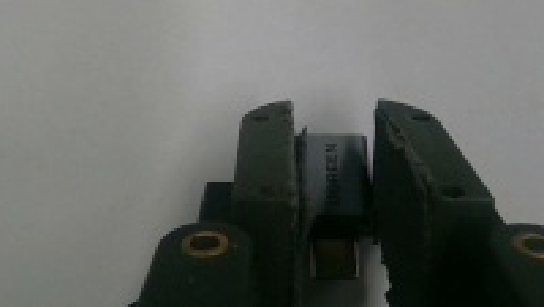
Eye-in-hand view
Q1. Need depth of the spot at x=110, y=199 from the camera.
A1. 11.4 centimetres

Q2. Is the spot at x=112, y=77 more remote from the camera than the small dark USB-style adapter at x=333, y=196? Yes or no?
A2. Yes

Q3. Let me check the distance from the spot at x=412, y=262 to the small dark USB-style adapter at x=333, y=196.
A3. 1.8 centimetres

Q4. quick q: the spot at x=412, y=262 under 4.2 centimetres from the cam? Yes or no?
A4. No

